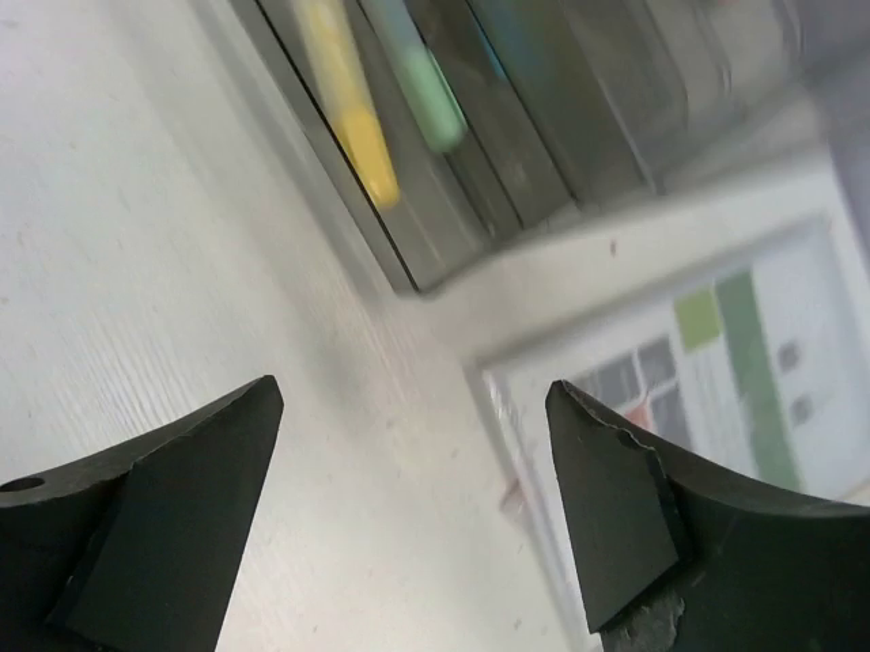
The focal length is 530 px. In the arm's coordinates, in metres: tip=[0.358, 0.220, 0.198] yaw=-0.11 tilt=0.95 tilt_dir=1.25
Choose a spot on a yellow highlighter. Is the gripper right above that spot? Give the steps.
Yellow highlighter: pixel (324, 26)
Going straight down, the gripper lands at: (343, 369)
Gap right in the image ≈ -0.020 m
Gap up in the image ≈ 0.164 m
Image right, in the arm's axes = (cos(yaw), sin(yaw)) = (cos(-0.11), sin(-0.11)) = (0.994, -0.110)
Image up, in the arm's axes = (-sin(yaw), cos(yaw)) = (0.110, 0.994)
Move = gap right * image right + gap up * image up = -0.020 * (0.994, -0.110) + 0.164 * (0.110, 0.994) = (-0.002, 0.165) m
New position = tip + move = (0.358, 0.220) + (-0.002, 0.165) = (0.356, 0.385) m
Length of the move = sqrt((-0.002)^2 + 0.165^2) = 0.165 m
Lined up (within 0.02 m)? 0.165 >= 0.02, so no
